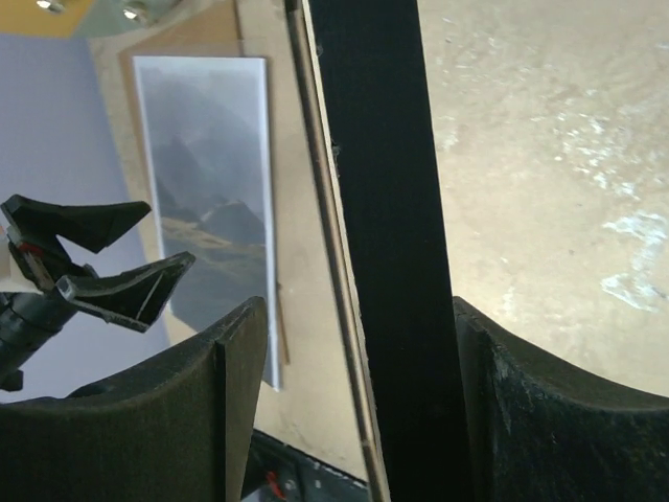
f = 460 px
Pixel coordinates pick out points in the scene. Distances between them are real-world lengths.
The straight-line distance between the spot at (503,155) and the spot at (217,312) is 48 cm.
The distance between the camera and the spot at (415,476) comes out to 10 cm.
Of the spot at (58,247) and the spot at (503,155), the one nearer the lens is the spot at (503,155).
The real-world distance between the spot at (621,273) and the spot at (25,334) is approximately 47 cm.
